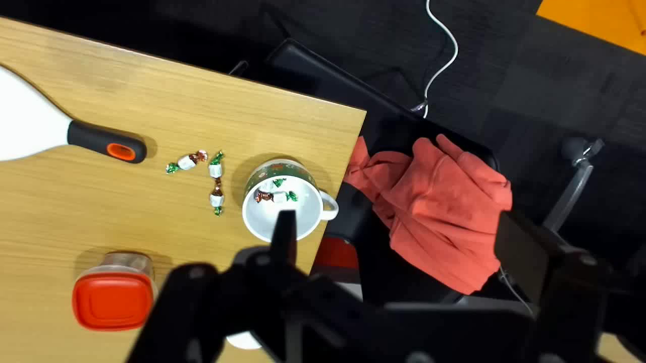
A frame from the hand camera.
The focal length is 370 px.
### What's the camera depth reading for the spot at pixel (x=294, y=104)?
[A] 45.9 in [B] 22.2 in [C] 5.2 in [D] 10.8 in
[B] 22.2 in

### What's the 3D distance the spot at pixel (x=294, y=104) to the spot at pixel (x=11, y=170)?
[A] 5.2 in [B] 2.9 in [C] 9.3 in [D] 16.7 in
[D] 16.7 in

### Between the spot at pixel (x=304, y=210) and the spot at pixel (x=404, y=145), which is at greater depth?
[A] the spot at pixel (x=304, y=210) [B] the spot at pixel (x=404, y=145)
[B] the spot at pixel (x=404, y=145)

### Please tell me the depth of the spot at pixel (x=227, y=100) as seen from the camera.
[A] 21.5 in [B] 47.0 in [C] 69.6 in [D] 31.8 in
[A] 21.5 in

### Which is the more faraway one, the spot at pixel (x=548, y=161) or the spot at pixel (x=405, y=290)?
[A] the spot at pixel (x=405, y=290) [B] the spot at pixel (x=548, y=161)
[B] the spot at pixel (x=548, y=161)

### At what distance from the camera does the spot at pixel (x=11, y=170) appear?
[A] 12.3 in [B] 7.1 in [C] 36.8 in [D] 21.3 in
[D] 21.3 in

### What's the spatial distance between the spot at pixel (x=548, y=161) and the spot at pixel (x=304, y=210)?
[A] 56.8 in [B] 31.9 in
[A] 56.8 in

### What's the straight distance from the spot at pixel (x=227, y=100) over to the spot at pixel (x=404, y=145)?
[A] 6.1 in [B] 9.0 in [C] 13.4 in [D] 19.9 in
[D] 19.9 in

